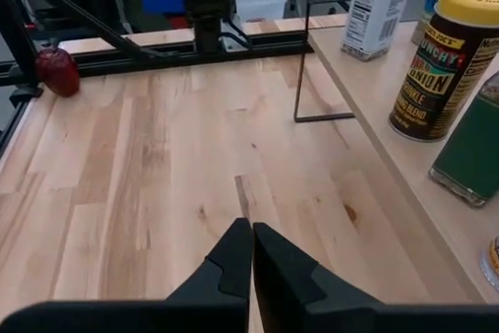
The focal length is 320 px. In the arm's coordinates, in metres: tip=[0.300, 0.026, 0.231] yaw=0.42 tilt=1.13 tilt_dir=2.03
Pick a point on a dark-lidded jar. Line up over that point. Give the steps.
Dark-lidded jar: at (486, 158)
Going straight down, the gripper lands: below the image
Offset right in the image ≈ 0.152 m
Offset up in the image ≈ 0.086 m
Image right, in the arm's axes = (cos(yaw), sin(yaw)) = (cos(0.42), sin(0.42)) = (0.913, 0.408)
Image up, in the arm's axes = (-sin(yaw), cos(yaw)) = (-0.408, 0.913)
Move = offset right * image right + offset up * image up = 0.152 * (0.913, 0.408) + 0.086 * (-0.408, 0.913) = (0.104, 0.141) m
Target = tip + move = (0.300, 0.026) + (0.104, 0.141) = (0.404, 0.167) m
Distance to move = sqrt(0.104^2 + 0.141^2) = 0.175 m
Lined up to begin with (within 0.02 m)? 0.175 >= 0.02, so no
